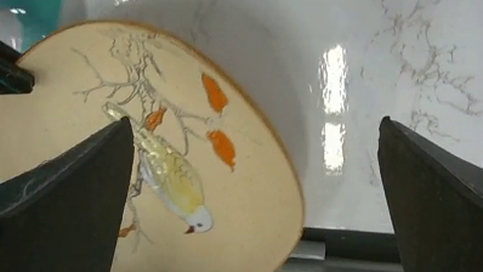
Would the centre of the photo get closer to the bird if the bird were nudged slightly leftward?
[1] no [2] yes
-> [1]
I want to add a text label beside the bird on its side away from the gripper. Should it go to the right or left of the bird?
[1] right [2] left
-> [2]
